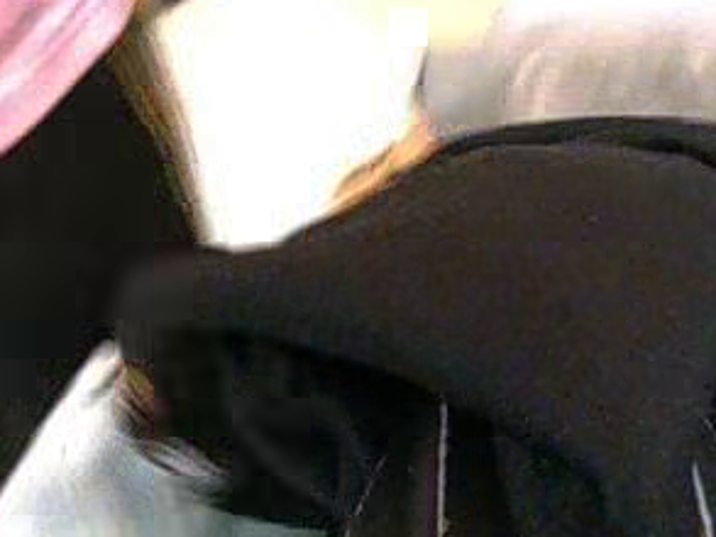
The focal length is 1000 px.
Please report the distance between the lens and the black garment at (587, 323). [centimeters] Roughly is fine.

8

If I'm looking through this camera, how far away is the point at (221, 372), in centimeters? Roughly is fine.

10

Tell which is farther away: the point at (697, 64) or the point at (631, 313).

point at (697, 64)

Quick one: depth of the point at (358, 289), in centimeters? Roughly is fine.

9

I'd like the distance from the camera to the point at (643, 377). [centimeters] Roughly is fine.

7

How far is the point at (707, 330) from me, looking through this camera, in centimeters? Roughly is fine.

8

